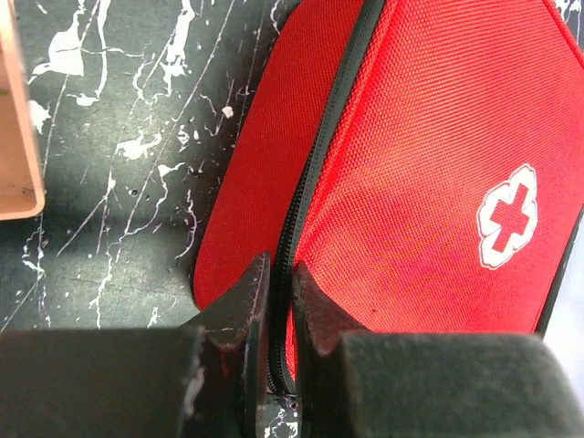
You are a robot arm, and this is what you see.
lens-to-point <450, 283> distance: 19.0 centimeters.
lens-to-point <158, 308> distance: 20.5 centimeters.
lens-to-point <559, 303> distance: 57.0 centimeters.
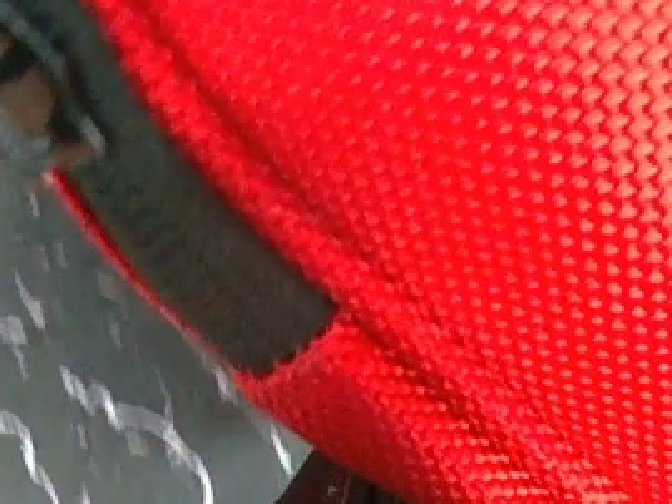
lens-to-point <234, 146> distance: 8.2 centimeters.
lens-to-point <600, 500> distance: 8.5 centimeters.
lens-to-point <91, 99> distance: 8.3 centimeters.
